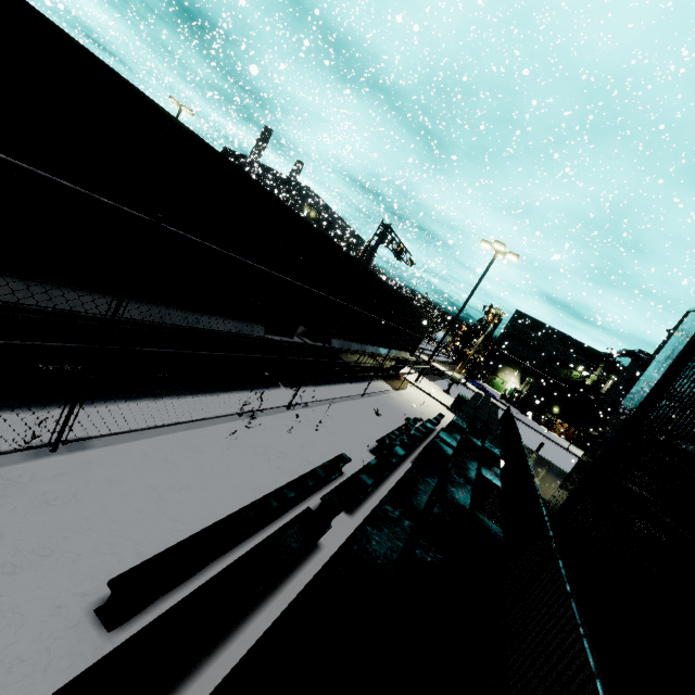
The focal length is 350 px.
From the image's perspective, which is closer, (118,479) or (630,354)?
(118,479)

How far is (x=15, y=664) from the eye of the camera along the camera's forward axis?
2.54 m

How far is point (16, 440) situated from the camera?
4023 mm

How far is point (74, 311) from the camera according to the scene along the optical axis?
13.9 ft

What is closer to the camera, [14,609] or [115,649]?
[115,649]

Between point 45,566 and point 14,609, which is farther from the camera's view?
point 45,566

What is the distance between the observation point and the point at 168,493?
15.2 feet

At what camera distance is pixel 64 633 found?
2820 mm

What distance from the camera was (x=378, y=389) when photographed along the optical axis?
1599 centimetres

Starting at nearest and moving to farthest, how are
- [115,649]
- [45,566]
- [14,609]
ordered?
1. [115,649]
2. [14,609]
3. [45,566]

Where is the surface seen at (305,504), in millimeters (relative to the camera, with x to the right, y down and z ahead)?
(-712, 2672, 5918)

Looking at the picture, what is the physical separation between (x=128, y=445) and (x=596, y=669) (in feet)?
18.0

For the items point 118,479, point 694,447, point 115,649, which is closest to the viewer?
point 115,649

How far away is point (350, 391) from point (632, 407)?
8408 millimetres

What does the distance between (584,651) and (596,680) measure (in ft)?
0.66

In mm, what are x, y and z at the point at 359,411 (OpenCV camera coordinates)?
(432, 2197, 12016)

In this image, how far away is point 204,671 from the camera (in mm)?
3090

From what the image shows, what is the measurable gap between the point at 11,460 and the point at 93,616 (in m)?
2.07

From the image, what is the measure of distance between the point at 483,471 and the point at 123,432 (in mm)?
4947

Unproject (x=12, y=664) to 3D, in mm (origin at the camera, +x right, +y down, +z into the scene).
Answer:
(-2437, 2302, 2527)

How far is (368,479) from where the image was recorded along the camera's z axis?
6.37 metres

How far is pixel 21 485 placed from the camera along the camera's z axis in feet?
12.2

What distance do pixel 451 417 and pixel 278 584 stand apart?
1668cm
